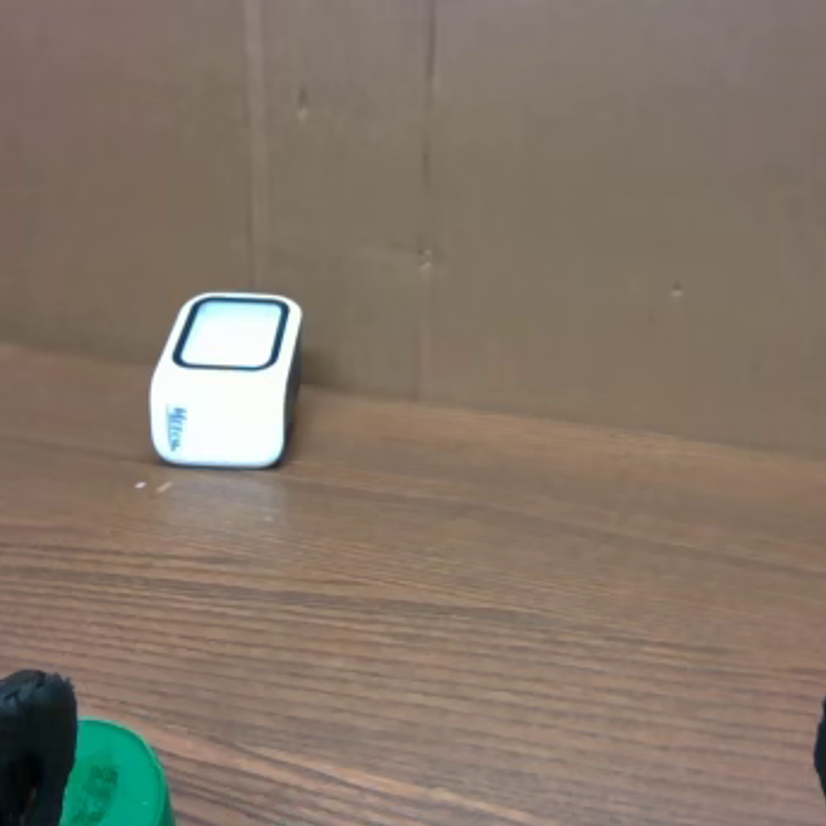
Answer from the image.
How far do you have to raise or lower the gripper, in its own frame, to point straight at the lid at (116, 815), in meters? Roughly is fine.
down by 0.10
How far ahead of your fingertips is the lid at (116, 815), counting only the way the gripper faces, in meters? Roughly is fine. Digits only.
0.06
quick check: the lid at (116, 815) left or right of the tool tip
left
